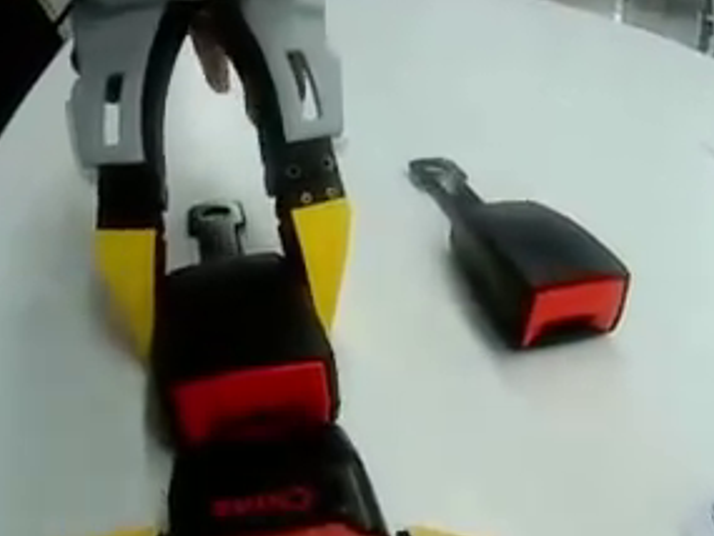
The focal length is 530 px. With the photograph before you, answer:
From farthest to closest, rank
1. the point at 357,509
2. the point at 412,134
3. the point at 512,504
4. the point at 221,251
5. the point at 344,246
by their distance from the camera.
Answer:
the point at 412,134, the point at 221,251, the point at 344,246, the point at 512,504, the point at 357,509

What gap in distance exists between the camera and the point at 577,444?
0.530 ft

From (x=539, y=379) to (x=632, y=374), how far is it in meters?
0.042

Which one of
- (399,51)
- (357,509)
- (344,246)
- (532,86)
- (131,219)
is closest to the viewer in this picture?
(357,509)

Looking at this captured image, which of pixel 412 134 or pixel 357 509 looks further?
pixel 412 134

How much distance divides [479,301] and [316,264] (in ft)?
0.253

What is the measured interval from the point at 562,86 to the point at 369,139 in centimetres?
30.1

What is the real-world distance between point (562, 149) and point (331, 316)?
0.279 meters

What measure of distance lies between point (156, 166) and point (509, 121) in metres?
0.335

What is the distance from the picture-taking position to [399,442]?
0.162 metres

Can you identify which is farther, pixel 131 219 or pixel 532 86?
pixel 532 86

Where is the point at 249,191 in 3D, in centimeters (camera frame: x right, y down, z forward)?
(-6.2, -4.6, 30.6)

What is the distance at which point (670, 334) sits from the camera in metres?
0.210

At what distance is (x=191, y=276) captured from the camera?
0.185 m

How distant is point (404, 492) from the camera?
14.7cm

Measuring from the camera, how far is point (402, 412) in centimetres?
17.3

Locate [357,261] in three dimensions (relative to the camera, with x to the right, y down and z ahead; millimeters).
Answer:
(0, -3, 246)

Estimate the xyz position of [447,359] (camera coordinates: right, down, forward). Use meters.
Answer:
(0.034, 0.033, 0.194)

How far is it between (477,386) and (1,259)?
9.91 inches

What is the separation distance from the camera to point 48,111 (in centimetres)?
48.8

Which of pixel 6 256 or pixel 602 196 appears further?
pixel 602 196

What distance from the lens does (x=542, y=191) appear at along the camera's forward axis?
31.8 centimetres

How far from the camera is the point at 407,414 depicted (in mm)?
172
